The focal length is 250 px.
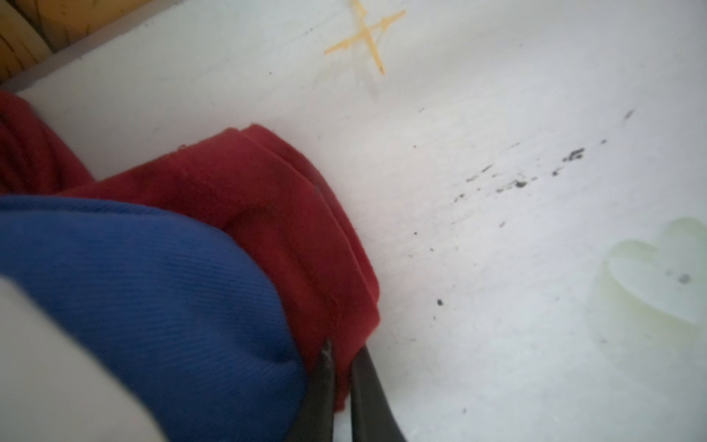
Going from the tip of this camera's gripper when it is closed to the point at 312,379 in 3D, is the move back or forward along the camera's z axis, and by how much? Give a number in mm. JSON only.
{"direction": "back", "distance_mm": 21}

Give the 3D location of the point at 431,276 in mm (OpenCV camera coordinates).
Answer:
(33, 22, 96)

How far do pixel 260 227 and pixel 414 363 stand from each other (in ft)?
0.25

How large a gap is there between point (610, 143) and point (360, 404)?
0.390ft

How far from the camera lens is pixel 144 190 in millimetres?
88

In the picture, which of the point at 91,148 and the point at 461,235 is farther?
the point at 91,148

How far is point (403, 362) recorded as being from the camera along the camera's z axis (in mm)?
96

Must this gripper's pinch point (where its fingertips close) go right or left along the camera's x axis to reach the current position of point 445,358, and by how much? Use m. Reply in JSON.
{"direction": "right", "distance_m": 0.039}

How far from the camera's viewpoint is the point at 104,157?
0.11 metres

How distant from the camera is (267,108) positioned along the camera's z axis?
0.11 meters

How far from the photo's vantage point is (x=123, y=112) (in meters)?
0.11

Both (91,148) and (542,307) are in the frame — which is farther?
(91,148)

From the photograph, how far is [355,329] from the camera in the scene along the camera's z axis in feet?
0.29

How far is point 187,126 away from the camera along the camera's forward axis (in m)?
0.11

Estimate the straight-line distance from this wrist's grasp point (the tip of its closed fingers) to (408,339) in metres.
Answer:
0.03

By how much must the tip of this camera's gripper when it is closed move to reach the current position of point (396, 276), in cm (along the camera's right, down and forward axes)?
(2.1, -2.8, 0.3)

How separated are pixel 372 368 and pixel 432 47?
11.2 cm

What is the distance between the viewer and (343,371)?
82 millimetres

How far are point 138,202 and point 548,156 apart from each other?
0.15m

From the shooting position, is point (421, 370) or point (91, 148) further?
point (91, 148)

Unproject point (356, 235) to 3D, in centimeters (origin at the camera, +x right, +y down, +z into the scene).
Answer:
(0.4, 0.8, 9.7)

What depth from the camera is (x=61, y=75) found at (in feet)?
0.39

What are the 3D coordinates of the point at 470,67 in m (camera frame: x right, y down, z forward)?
(0.049, -0.053, 0.097)

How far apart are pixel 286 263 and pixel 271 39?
0.292 ft

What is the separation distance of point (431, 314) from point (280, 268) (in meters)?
0.06
